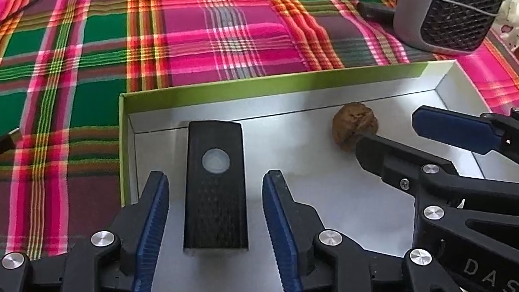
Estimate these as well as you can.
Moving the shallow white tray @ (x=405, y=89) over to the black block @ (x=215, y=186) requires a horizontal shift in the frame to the left.
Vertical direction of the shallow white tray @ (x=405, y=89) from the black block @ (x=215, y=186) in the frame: up
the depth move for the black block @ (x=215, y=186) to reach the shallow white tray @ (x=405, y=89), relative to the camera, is farther
